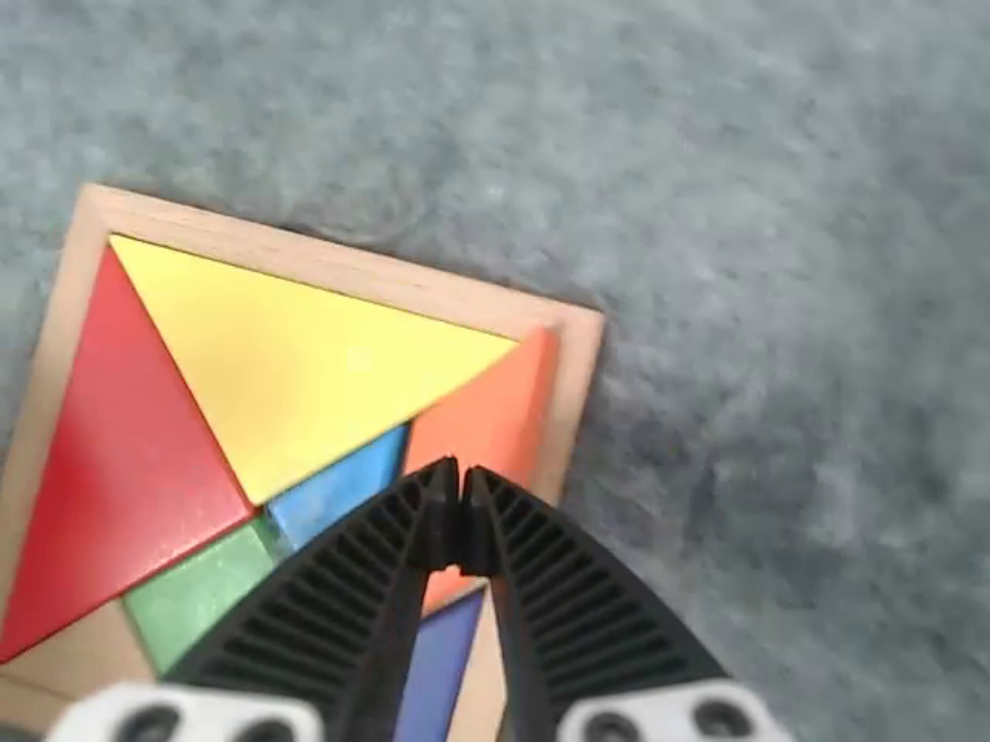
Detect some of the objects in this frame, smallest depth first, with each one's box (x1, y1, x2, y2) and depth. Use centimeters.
red triangle block: [404, 328, 558, 611]; 14.8 cm
blue triangle block: [393, 591, 484, 742]; 14.9 cm
blue triangle block: [265, 425, 408, 553]; 15.1 cm
yellow triangle block: [111, 235, 515, 504]; 15.2 cm
green square block: [124, 518, 283, 674]; 15.2 cm
wooden puzzle tray: [0, 186, 603, 742]; 15.3 cm
red triangle block: [0, 249, 252, 662]; 15.3 cm

